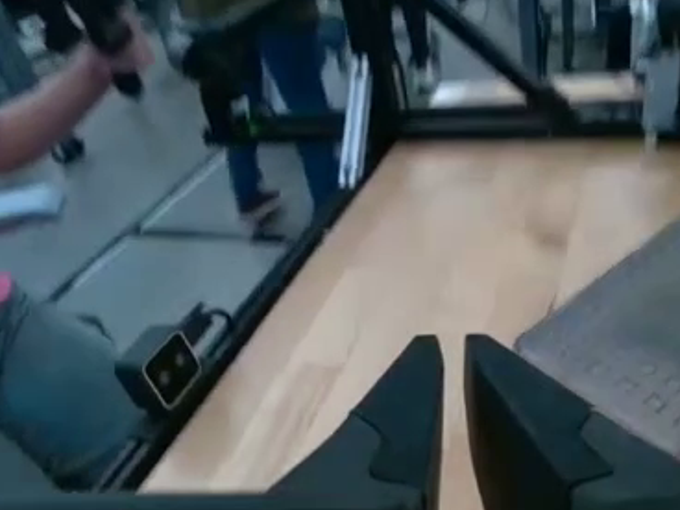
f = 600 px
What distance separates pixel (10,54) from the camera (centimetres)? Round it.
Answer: Its depth is about 333 centimetres.
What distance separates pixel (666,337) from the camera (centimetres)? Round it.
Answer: Its depth is about 31 centimetres.
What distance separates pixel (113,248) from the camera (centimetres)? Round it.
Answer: Its depth is about 254 centimetres.
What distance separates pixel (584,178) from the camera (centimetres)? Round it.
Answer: Its depth is about 59 centimetres.
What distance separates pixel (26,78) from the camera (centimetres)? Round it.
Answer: Its depth is about 339 centimetres.
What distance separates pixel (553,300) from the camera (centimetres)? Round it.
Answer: Its depth is about 45 centimetres.
